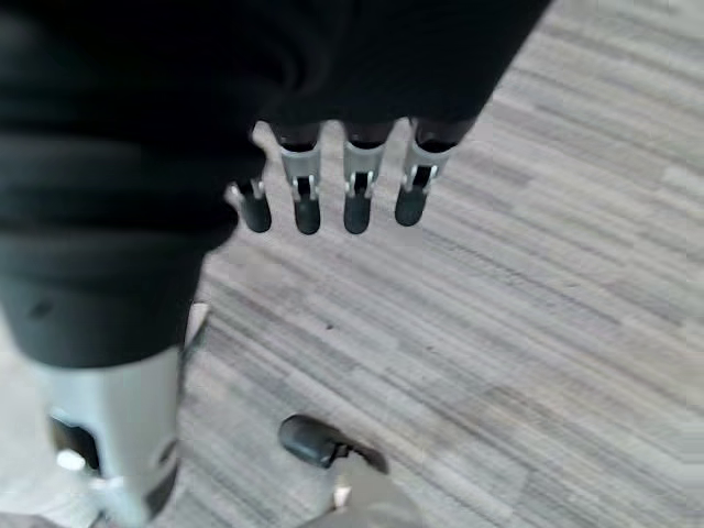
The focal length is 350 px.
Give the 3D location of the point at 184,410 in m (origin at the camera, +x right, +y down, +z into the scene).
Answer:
(-0.241, 0.207, 0.555)

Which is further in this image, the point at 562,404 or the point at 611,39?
the point at 611,39

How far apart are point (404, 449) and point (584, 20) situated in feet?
2.79

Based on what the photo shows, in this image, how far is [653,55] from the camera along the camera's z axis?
62.0 cm

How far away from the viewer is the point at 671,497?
449 millimetres

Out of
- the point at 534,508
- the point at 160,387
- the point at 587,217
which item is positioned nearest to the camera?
the point at 160,387

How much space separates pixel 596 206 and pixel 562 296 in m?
0.16

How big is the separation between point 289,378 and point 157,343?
1.680 ft

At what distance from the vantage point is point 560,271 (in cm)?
54.0

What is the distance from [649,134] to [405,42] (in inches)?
29.64

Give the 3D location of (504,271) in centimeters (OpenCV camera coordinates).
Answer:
(26.8, -1.5, 55.2)

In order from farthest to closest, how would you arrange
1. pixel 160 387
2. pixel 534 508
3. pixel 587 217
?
pixel 587 217 → pixel 534 508 → pixel 160 387

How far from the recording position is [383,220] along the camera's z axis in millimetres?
607

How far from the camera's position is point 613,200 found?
0.56 metres

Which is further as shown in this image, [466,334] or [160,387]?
[466,334]

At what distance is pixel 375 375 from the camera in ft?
1.76

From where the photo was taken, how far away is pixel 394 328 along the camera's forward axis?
1.812 feet

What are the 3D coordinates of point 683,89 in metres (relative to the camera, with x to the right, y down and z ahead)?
(0.611, -0.336, 0.596)

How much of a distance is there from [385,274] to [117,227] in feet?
1.77

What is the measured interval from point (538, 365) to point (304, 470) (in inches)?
14.86

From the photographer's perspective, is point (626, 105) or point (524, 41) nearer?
point (524, 41)

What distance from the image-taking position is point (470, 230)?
1.893 feet

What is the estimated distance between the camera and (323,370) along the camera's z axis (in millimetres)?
548
